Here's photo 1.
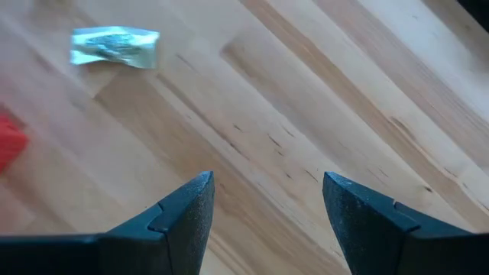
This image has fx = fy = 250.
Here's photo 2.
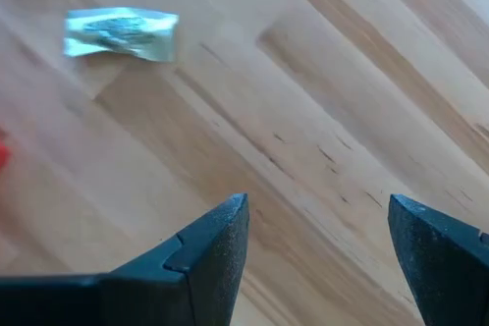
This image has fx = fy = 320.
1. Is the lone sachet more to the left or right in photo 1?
Left.
